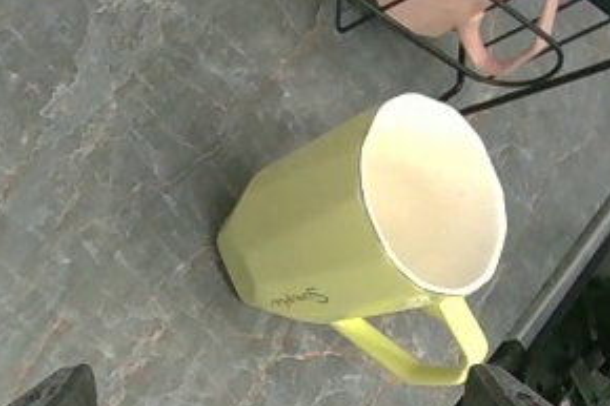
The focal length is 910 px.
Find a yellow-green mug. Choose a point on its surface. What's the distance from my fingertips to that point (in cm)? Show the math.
Where the fingertips would meet: pixel (280, 384), depth ≈ 14.9 cm
Yellow-green mug: pixel (360, 236), depth ≈ 33.8 cm
Ahead = object depth - fingertip depth = 33.8 - 14.9 = 18.9 cm
Right of the fingertips ≈ 2.7 cm
Down from the fingertips ≈ -3.1 cm
Straight-line distance = sqrt(ahead^2 + right^2 + down^2) = sqrt(18.9^2 + 2.7^2 + (-3.1)^2) = 19.3 cm
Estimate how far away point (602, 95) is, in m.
0.680
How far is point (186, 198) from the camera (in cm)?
42.1
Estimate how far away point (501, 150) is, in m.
0.584
